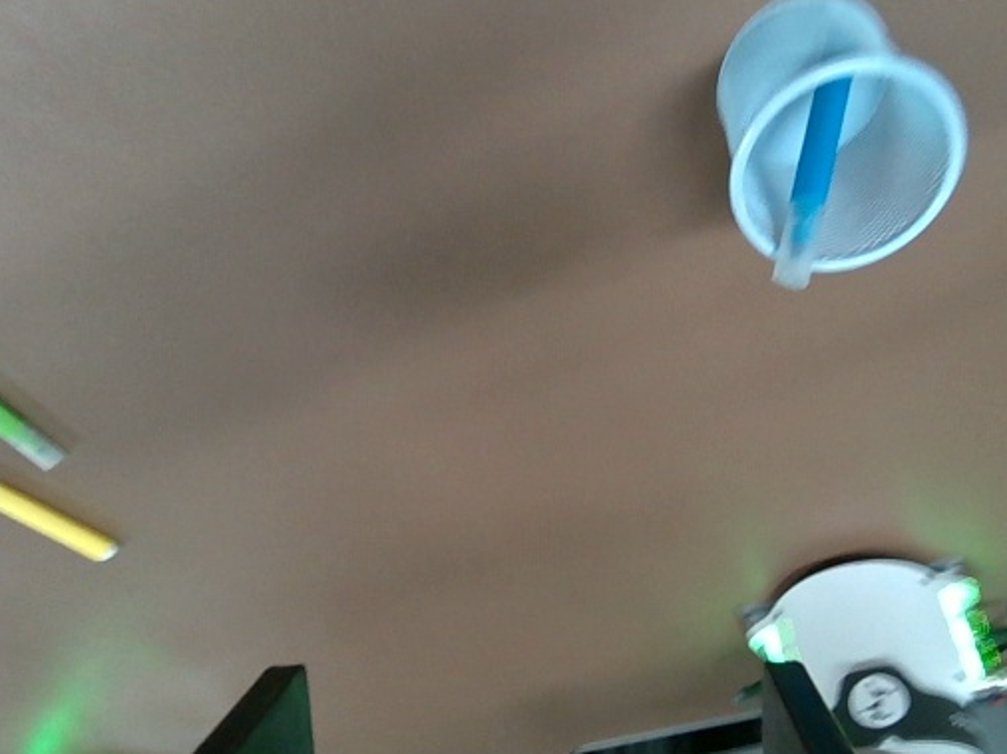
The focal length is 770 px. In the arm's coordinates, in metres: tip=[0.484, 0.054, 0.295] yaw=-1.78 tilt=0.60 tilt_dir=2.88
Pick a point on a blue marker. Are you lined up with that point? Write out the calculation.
Blue marker: pixel (816, 158)
Where the gripper would land if it went straight down: (577, 128)
Offset right in the picture ≈ 0.102 m
Offset up in the picture ≈ 0.015 m, ignoring height (the point only appears below the landing spot because of the viewpoint)
Picture right, in the arm's axes = (cos(yaw), sin(yaw)) = (cos(-1.78), sin(-1.78)) = (-0.208, -0.978)
Picture up, in the arm's axes = (-sin(yaw), cos(yaw)) = (0.978, -0.208)
Move = offset right · picture right + offset up · picture up = 0.102 · (-0.208, -0.978) + 0.015 · (0.978, -0.208) = (-0.007, -0.103) m
New position = tip + move = (0.484, 0.054) + (-0.007, -0.103) = (0.477, -0.049) m
Distance to move = √((-0.007)² + (-0.103)²) = 0.103 m
Lined up (within 0.02 m)? 0.103 ≥ 0.02, so no
